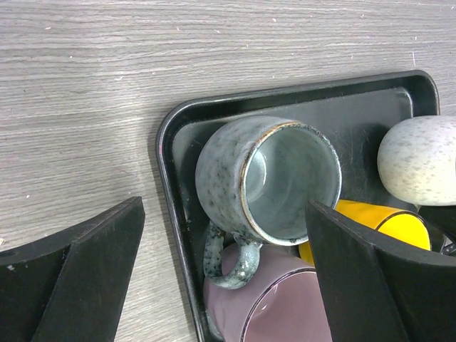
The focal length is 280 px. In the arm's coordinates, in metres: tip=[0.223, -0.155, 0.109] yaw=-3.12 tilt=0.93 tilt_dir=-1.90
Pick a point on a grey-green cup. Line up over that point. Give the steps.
Grey-green cup: at (263, 165)
Spot straight below the gripper: (179, 189)
Offset right in the image ≈ 0.074 m
Offset up in the image ≈ 0.020 m
Image right, in the arm's axes = (cos(yaw), sin(yaw)) = (cos(-3.12), sin(-3.12)) = (-1.000, -0.022)
Image up, in the arm's axes = (-sin(yaw), cos(yaw)) = (0.022, -1.000)
Move = offset right × image right + offset up × image up = 0.074 × (-1.000, -0.022) + 0.020 × (0.022, -1.000) = (-0.074, -0.022) m
Target = tip + move = (0.223, -0.155) + (-0.074, -0.022) = (0.149, -0.177) m
Distance to move = √((-0.074)² + (-0.022)²) = 0.077 m
Lined up already (within 0.02 m)? 0.077 ≥ 0.02, so no
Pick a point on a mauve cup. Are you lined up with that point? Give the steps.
Mauve cup: at (279, 306)
Spot straight below the gripper: (179, 189)
Offset right in the image ≈ 0.083 m
Offset up in the image ≈ -0.104 m
Image right, in the arm's axes = (cos(yaw), sin(yaw)) = (cos(-3.12), sin(-3.12)) = (-1.000, -0.022)
Image up, in the arm's axes = (-sin(yaw), cos(yaw)) = (0.022, -1.000)
Move = offset right × image right + offset up × image up = 0.083 × (-1.000, -0.022) + (-0.104) × (0.022, -1.000) = (-0.085, 0.102) m
Target = tip + move = (0.223, -0.155) + (-0.085, 0.102) = (0.138, -0.053) m
Distance to move = √((-0.085)² + 0.102²) = 0.133 m
Lined up (within 0.02 m)? 0.133 ≥ 0.02, so no
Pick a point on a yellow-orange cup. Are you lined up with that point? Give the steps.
Yellow-orange cup: at (400, 224)
Spot straight below the gripper: (179, 189)
Offset right in the image ≈ 0.161 m
Offset up in the image ≈ -0.025 m
Image right, in the arm's axes = (cos(yaw), sin(yaw)) = (cos(-3.12), sin(-3.12)) = (-1.000, -0.022)
Image up, in the arm's axes = (-sin(yaw), cos(yaw)) = (0.022, -1.000)
Move = offset right × image right + offset up × image up = 0.161 × (-1.000, -0.022) + (-0.025) × (0.022, -1.000) = (-0.162, 0.021) m
Target = tip + move = (0.223, -0.155) + (-0.162, 0.021) = (0.061, -0.134) m
Distance to move = √((-0.162)² + 0.021²) = 0.163 m
Lined up (within 0.02 m)? 0.163 ≥ 0.02, so no
